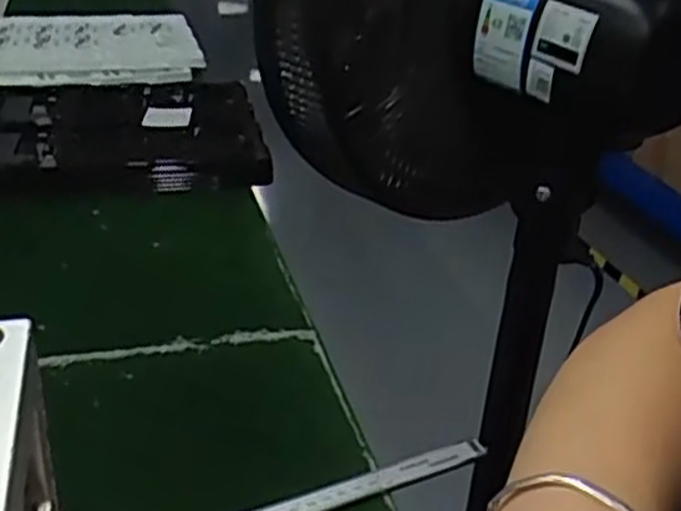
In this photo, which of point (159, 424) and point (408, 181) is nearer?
point (159, 424)

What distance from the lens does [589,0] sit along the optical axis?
49.6 cm

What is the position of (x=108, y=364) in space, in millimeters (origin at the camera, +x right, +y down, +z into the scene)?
(-156, 74, 566)

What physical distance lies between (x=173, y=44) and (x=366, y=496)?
35.96 inches

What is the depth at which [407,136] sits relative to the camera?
0.602 meters

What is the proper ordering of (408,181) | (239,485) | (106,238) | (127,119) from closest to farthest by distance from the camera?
(239,485) → (408,181) → (106,238) → (127,119)

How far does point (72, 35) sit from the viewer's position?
1238 mm

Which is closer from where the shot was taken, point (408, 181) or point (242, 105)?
point (408, 181)

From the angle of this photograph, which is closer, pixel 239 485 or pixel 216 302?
pixel 239 485

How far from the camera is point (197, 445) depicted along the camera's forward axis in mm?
532

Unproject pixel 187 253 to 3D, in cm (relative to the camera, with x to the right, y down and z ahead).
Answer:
(-13.0, -0.2, 71.3)

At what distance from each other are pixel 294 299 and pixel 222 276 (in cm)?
7.3

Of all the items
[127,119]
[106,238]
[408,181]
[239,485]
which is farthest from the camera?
[127,119]

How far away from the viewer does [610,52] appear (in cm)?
52.4

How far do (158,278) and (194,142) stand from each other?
27.8cm

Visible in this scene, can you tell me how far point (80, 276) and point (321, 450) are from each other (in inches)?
11.12

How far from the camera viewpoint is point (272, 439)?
523 millimetres

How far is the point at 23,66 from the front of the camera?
1.135 metres

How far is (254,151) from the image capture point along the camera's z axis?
34.64 inches

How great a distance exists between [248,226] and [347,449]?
1.023 ft

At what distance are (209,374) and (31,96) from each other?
21.57 inches

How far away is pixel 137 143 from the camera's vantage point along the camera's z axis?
85.1 cm

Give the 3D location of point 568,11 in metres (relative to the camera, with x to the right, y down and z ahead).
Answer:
(0.136, -0.145, 0.502)
